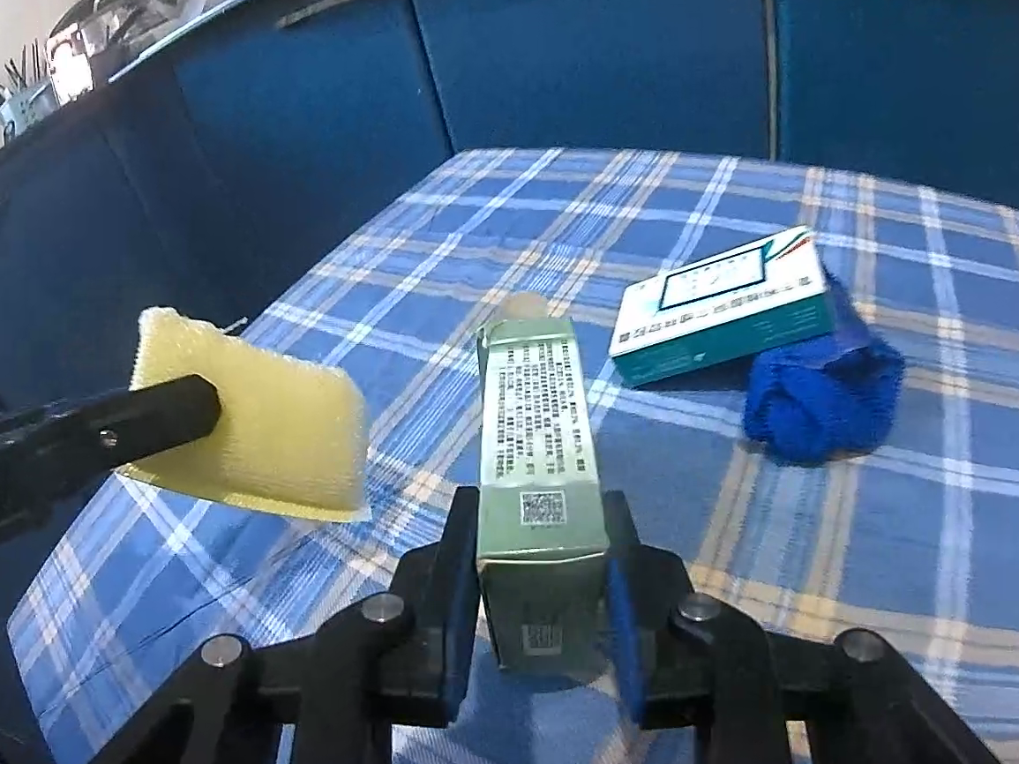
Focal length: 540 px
Query: Find the true width of the long green carton at pixel x=537, y=418. (Unit: millimetres) No need to be exact.
Result: around 25 mm
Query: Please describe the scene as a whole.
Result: A surface covered with a blue, white and tan plaid cloth stands in front of dark blue panels. A black gripper surrounds a pale green carton, while a white and teal box rests against a crumpled blue cloth to the right. On the left, a black arm extends in front of a yellow, sponge-like piece.
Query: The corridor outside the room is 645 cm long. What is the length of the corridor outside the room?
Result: The corridor is 645 cm long.
Query: Out of the sponge at pixel x=281, y=435 and the long green carton at pixel x=537, y=418, which one is the farther away?
Result: the sponge
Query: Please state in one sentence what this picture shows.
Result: A black gripper is positioned around a pale green carton on a plaid-covered surface, with another box, a blue cloth and a yellow sponge-like piece nearby.
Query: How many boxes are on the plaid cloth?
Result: Two boxes.
